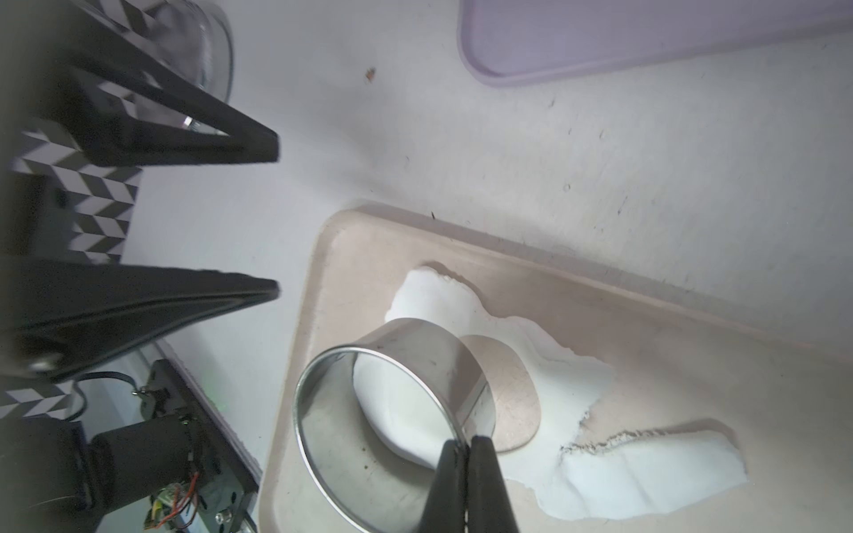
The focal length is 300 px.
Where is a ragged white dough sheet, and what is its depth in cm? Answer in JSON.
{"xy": [655, 472], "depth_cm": 13.8}
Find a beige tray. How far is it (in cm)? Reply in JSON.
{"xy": [703, 372], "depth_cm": 13.3}
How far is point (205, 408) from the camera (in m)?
0.309
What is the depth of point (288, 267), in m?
0.257
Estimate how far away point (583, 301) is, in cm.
15.3
